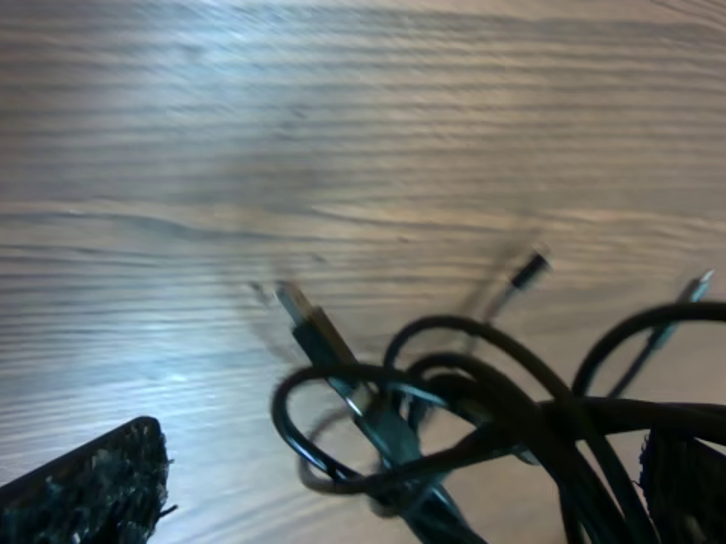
How far away from the viewer does the spot at [238, 238] sit? No need to be exact. Write numbers in words. nine inches
From this vantage point, how far off is the spot at [47, 64]? No need to be exact. Write numbers in words. seven inches
What is the depth value of the spot at [351, 148]? No need to be exact. Write numbers in words. nine inches
